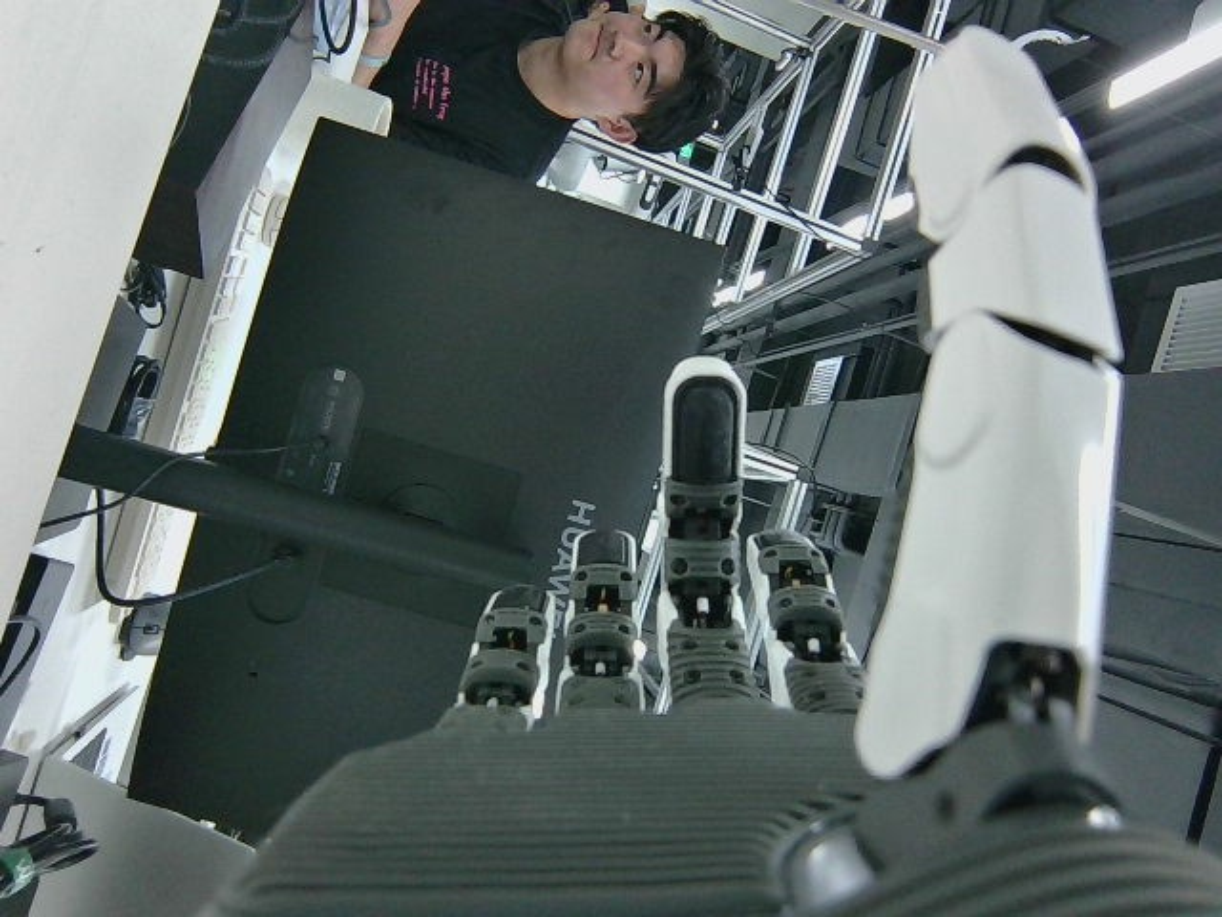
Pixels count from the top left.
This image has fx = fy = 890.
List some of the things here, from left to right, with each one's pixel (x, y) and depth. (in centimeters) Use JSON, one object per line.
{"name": "black cable", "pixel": [144, 285], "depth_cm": 65.0}
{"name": "black computer monitor", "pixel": [512, 346], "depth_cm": 65.0}

